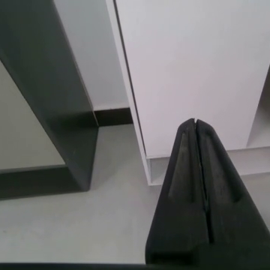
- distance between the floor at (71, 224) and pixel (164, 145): 31 cm
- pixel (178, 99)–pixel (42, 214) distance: 47 cm
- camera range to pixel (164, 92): 44 cm
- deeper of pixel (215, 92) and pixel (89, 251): pixel (89, 251)
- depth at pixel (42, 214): 67 cm
